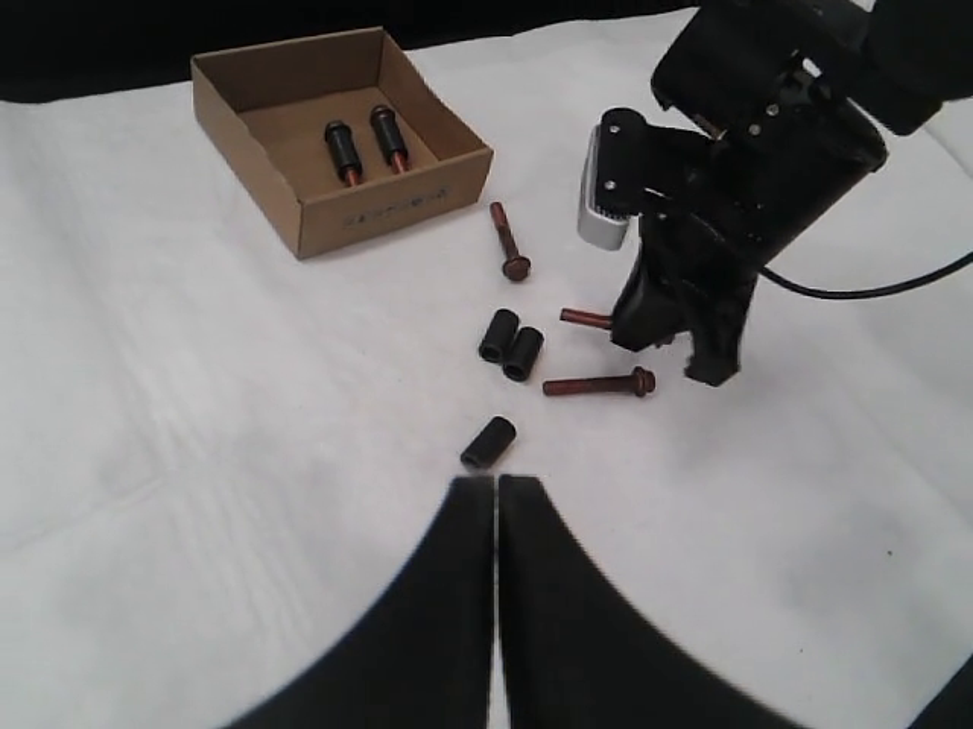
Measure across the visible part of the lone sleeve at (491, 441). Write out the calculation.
Physical size ≈ 3.7 cm
Edge pixels: (469, 468), (510, 421)
Size in the image = √((510 - 469)² + (468 - 421)²) = 62 px
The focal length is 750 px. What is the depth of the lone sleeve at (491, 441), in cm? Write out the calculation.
Depth = focal length × physical size / size in the image = 750 × 3.7 / 62 = 44.8 cm
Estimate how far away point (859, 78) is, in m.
0.304
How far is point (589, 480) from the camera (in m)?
0.453
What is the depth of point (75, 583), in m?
0.351
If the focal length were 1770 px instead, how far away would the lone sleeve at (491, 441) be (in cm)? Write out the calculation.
Depth = focal length × physical size / size in the image = 1770 × 3.7 / 62 = 105.6 cm
